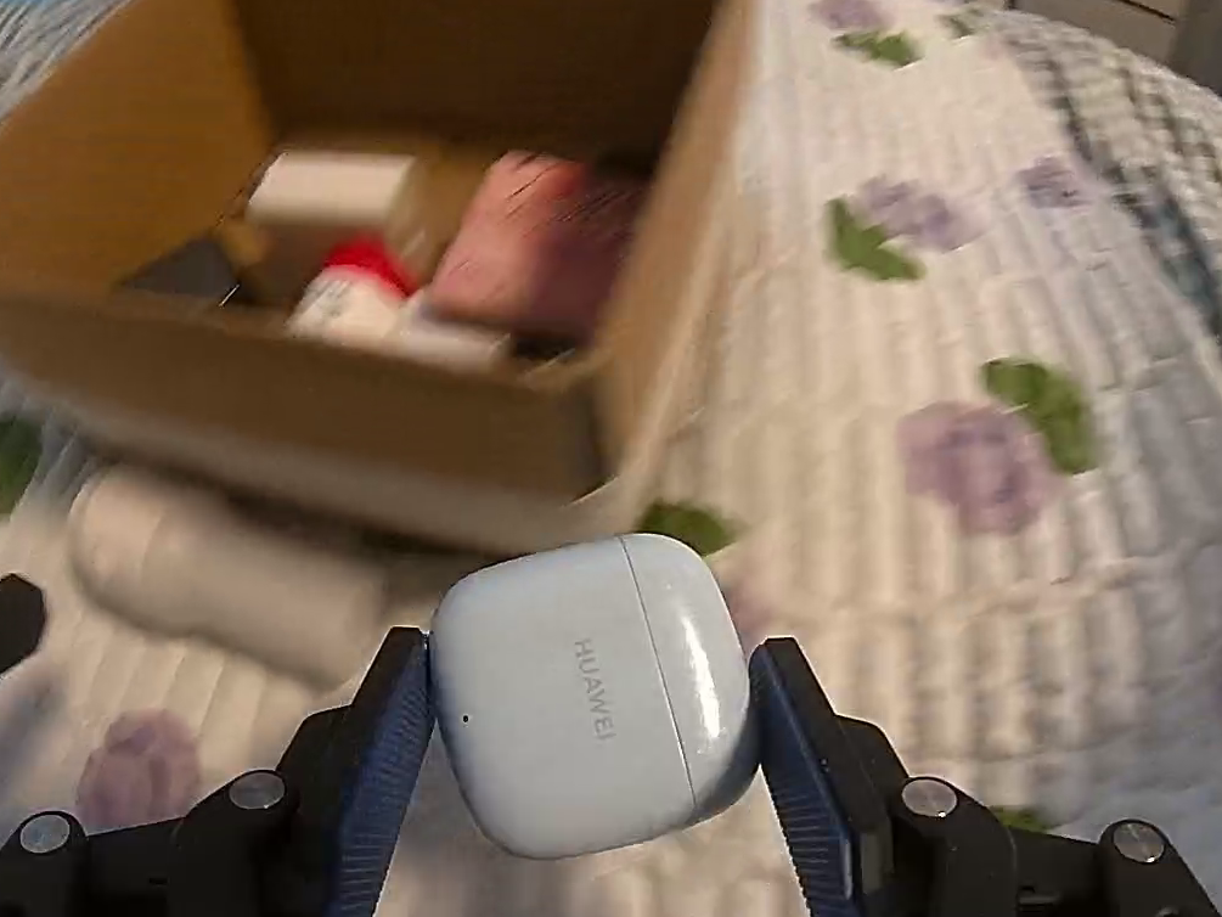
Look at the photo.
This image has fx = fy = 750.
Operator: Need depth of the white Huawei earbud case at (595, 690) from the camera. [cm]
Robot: 10.0
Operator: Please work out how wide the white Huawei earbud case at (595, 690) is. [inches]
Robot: 1.8
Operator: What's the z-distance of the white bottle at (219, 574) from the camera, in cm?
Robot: 18.2
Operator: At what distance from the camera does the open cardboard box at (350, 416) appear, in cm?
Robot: 13.8
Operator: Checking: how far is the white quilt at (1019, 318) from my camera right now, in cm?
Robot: 21.5
